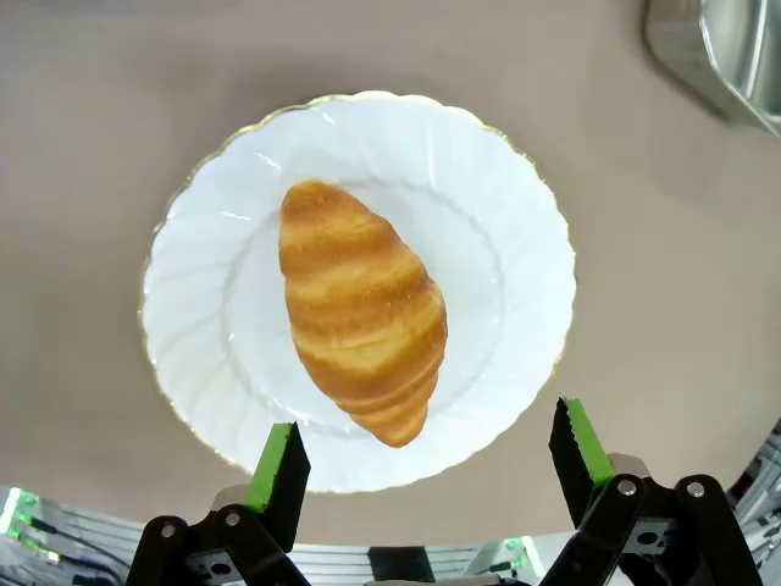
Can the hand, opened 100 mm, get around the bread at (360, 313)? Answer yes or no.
yes
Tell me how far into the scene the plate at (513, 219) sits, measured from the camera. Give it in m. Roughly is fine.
Depth: 0.21 m.
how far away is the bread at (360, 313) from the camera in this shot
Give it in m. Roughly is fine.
0.17 m, roughly.
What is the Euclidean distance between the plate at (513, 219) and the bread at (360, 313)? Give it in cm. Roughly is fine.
Just about 9 cm.
